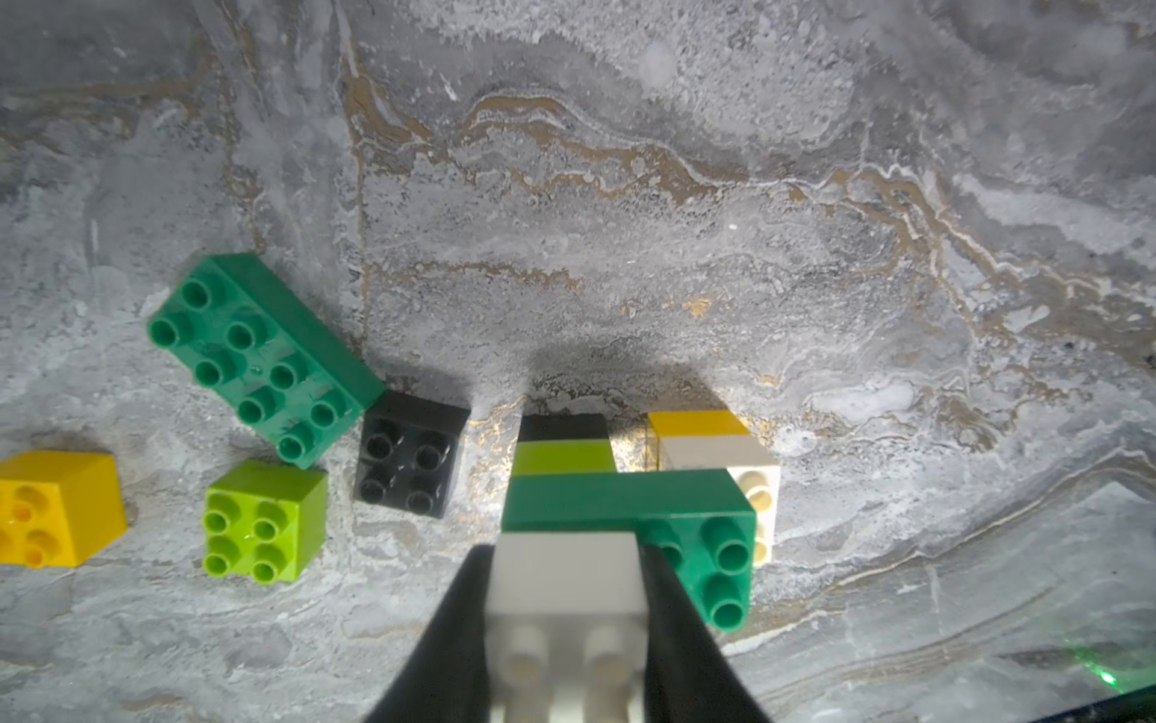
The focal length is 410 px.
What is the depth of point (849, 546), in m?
0.160
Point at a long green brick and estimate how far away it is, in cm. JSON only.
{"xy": [235, 325], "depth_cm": 11.6}
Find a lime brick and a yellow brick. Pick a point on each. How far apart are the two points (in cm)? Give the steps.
Lime brick: pixel (262, 520), depth ~ 13.4 cm
Yellow brick: pixel (716, 423), depth ~ 13.8 cm
Offset across the image ~ 15.4 cm
Depth offset = 13.8 - 13.4 = 0.4 cm
Total distance = sqrt(offset across the image**2 + depth offset**2) = sqrt(15.4**2 + 0.4**2) = 15.4 cm
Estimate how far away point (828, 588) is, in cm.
16.5
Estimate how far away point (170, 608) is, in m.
0.166
